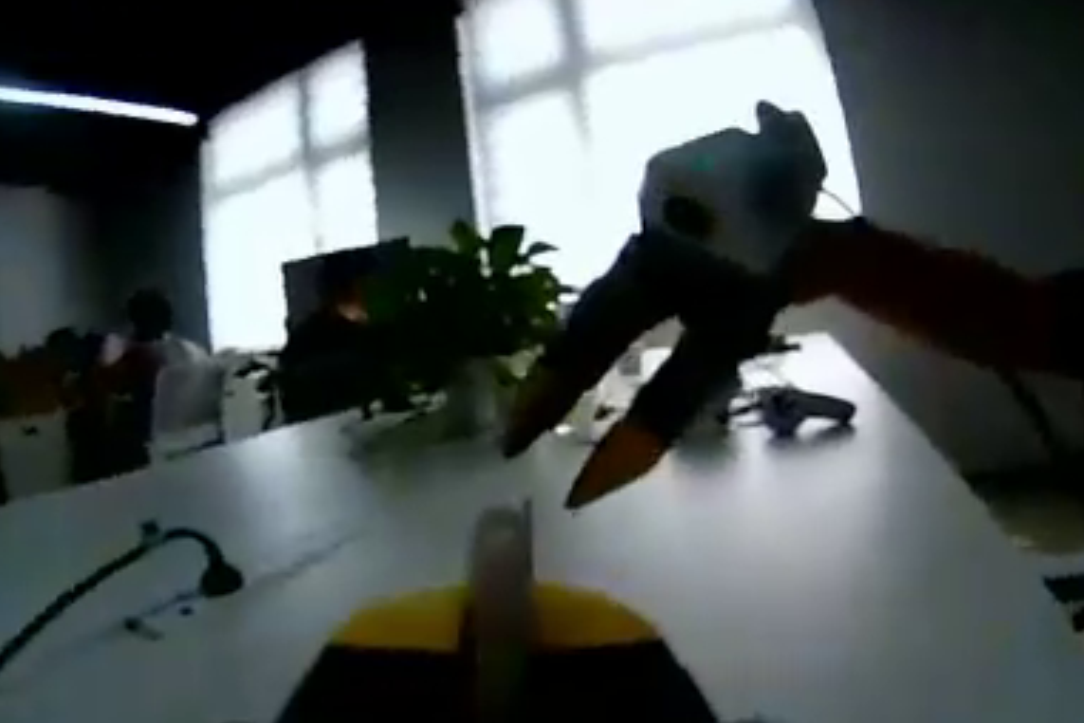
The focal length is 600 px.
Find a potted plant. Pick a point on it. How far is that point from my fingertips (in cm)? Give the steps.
Where the fingertips would meet: pixel (487, 551), depth ≈ 12.4 cm
Potted plant: pixel (465, 308), depth ≈ 104.4 cm
Ahead = object depth - fingertip depth = 104.4 - 12.4 = 92.0 cm
Right of the fingertips ≈ -5.7 cm
Down from the fingertips ≈ -7.2 cm
Distance = √(ahead² + right² + down²) = √(92.0² + (-5.7)² + (-7.2)²) = 92.5 cm
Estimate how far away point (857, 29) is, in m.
1.980
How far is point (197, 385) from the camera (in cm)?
244.0
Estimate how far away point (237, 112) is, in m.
3.844
